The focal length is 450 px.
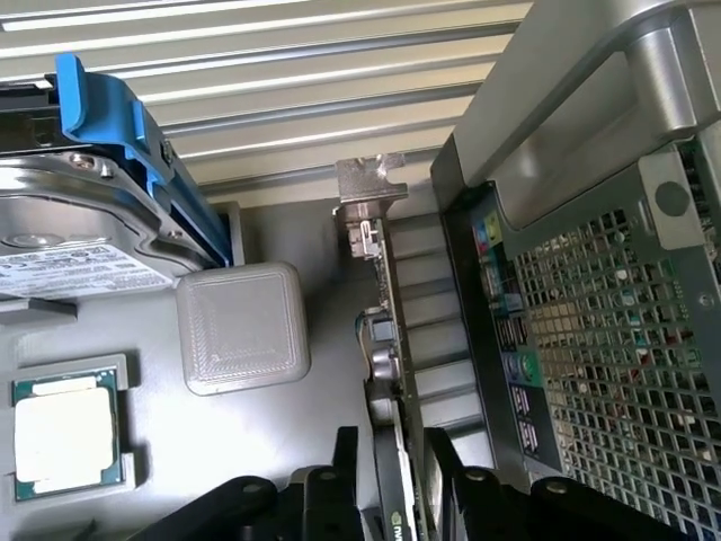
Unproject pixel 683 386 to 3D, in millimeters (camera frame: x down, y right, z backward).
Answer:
(30, 88, -120)

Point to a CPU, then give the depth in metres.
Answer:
(62, 434), 0.207 metres

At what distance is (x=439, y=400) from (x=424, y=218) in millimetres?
104

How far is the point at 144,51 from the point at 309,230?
14.8cm

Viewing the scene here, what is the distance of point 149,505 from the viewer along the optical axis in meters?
0.216

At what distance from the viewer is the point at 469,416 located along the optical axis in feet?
0.797

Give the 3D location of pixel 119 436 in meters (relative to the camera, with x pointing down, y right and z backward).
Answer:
(0.080, -0.119, -0.218)

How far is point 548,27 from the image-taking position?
0.129 m

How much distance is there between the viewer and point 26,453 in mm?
204

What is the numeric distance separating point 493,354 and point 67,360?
0.221 meters

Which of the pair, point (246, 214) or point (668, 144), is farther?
point (246, 214)

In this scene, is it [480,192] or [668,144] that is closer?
[668,144]

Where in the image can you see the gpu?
[389,338]

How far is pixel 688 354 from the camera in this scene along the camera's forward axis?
116 millimetres

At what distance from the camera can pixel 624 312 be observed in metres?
0.138

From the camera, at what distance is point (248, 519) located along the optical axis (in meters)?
0.088

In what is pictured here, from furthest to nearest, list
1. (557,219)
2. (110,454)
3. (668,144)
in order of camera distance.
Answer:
(110,454) > (557,219) > (668,144)

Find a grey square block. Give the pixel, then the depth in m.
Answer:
[242,326], 0.102 m

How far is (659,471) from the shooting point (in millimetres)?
134

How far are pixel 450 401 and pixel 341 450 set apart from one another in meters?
0.141

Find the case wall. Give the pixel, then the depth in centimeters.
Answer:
(608, 338), 14.8 centimeters
